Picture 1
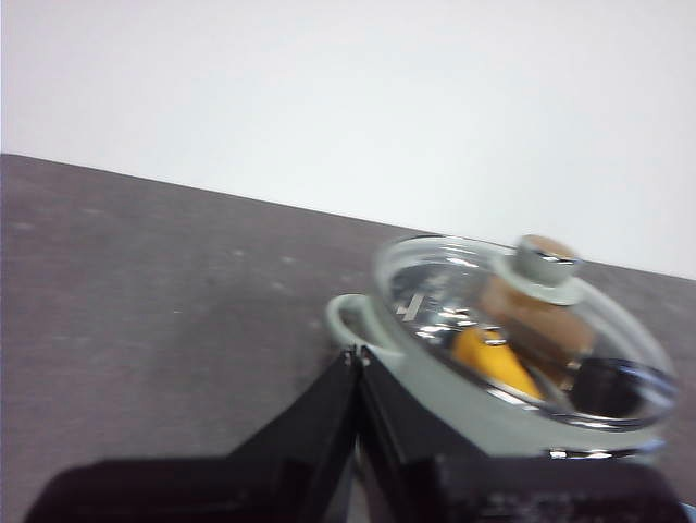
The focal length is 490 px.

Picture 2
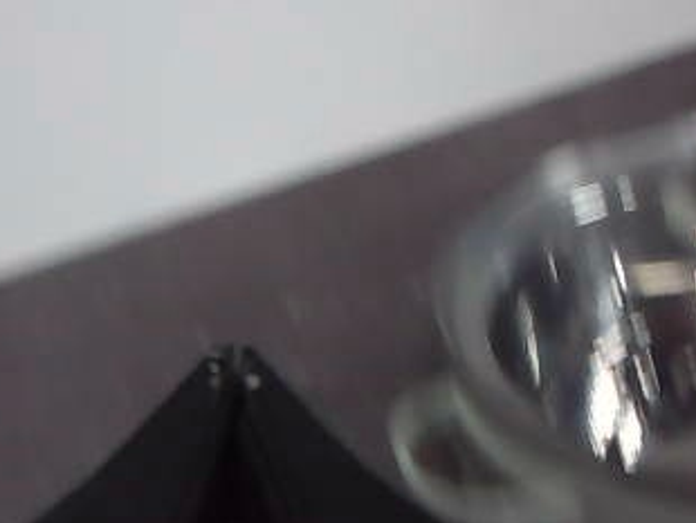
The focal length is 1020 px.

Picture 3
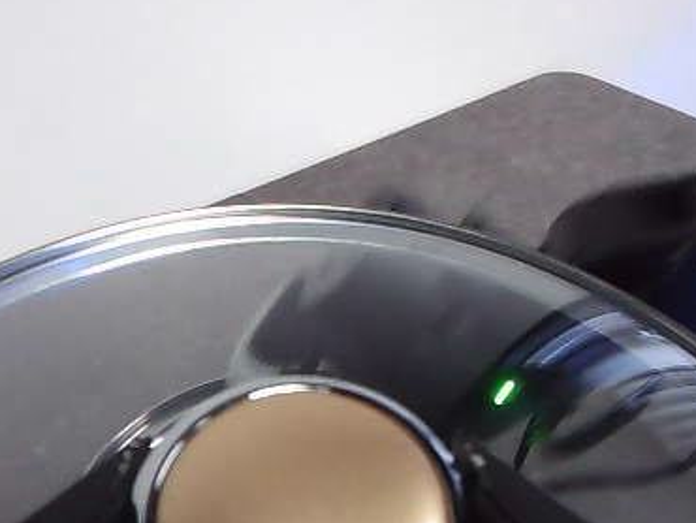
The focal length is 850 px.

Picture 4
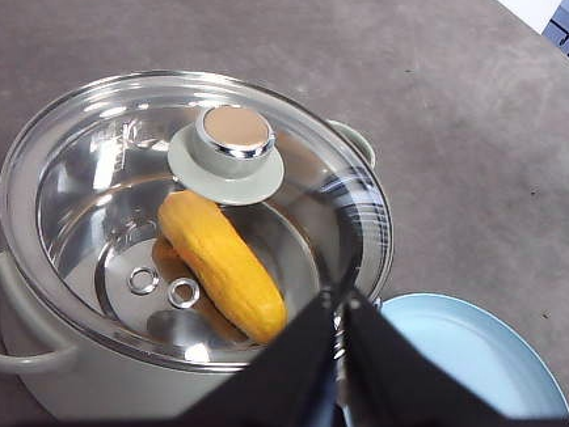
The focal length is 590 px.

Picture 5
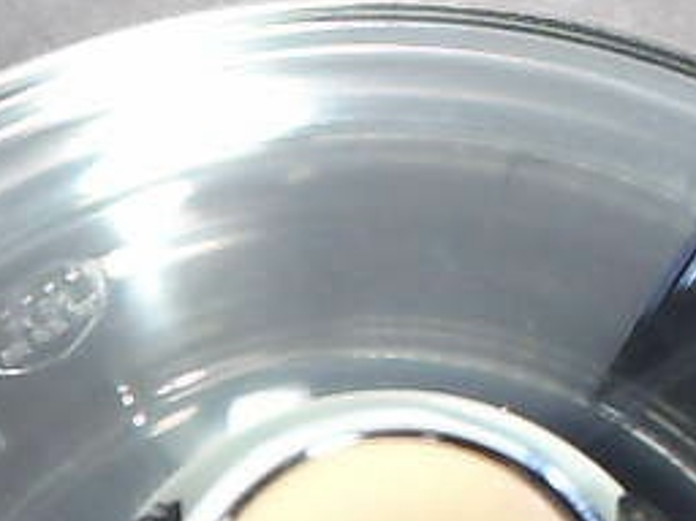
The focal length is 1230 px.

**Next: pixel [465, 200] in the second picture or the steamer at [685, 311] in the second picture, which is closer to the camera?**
steamer at [685, 311] in the second picture

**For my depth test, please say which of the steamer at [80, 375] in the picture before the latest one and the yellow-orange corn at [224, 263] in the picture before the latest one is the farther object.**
yellow-orange corn

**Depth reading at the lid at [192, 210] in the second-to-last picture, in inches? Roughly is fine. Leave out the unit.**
17

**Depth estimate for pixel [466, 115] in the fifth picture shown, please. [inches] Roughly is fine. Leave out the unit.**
9

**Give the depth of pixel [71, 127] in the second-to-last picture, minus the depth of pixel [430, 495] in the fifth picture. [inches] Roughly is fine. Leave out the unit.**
11

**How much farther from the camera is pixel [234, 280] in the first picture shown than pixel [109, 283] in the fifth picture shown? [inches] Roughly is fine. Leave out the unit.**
14

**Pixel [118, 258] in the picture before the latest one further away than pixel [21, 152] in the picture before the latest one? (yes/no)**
Yes.

